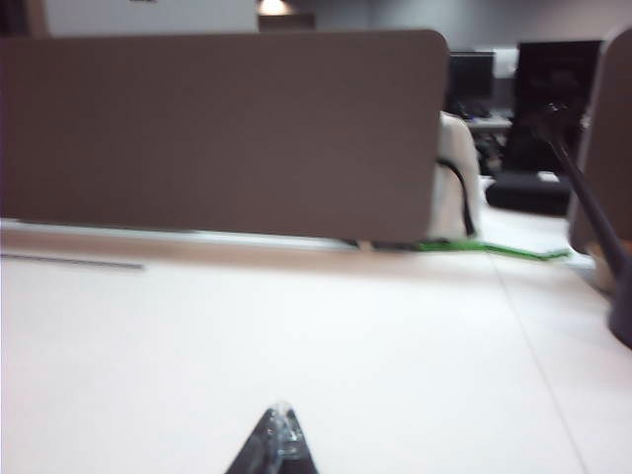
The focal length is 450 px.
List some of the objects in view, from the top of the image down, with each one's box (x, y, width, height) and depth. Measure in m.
- brown desk divider panel: [569, 28, 63, 223]; 0.629 m
- brown desk divider panel: [1, 31, 446, 211]; 0.682 m
- black computer monitor: [514, 40, 87, 63]; 2.735 m
- black computer monitor: [448, 51, 47, 50]; 3.624 m
- black office chair: [486, 103, 96, 113]; 0.993 m
- white bag: [427, 112, 54, 128]; 0.747 m
- green cable: [416, 240, 154, 21]; 0.756 m

